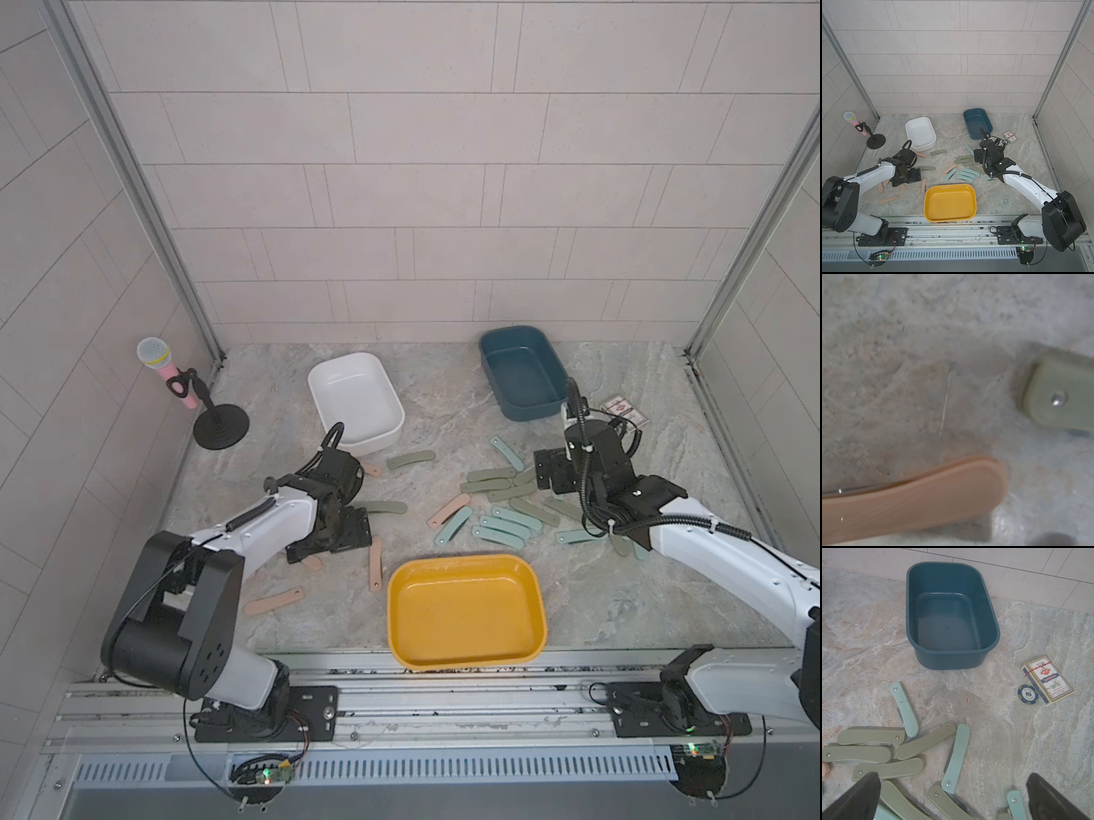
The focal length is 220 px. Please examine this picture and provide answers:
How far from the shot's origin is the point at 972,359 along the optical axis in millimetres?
89

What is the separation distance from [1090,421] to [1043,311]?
4.1cm

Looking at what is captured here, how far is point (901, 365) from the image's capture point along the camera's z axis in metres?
0.08

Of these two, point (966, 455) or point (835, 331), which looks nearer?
point (835, 331)

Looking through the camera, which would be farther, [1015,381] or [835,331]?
[1015,381]

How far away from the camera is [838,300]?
0.07 meters

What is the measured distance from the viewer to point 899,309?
79mm

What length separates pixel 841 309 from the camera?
74 mm

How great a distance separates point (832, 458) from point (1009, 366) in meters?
0.08

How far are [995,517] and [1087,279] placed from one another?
89 mm

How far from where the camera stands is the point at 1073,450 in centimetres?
10.6

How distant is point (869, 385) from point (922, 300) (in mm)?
33

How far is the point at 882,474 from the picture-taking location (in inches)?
3.42

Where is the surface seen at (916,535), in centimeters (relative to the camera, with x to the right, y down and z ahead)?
(-1.9, 5.3, 9.5)

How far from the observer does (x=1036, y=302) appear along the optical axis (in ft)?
0.30

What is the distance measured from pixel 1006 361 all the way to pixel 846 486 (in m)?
0.08

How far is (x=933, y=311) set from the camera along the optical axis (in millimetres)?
82

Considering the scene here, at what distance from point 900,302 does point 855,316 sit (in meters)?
0.02

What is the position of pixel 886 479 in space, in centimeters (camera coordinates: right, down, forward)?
(-3.0, 2.7, 8.8)

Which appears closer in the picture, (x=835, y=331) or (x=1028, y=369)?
(x=835, y=331)

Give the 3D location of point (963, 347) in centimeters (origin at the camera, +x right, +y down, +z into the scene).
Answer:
(0.1, -2.1, 8.7)
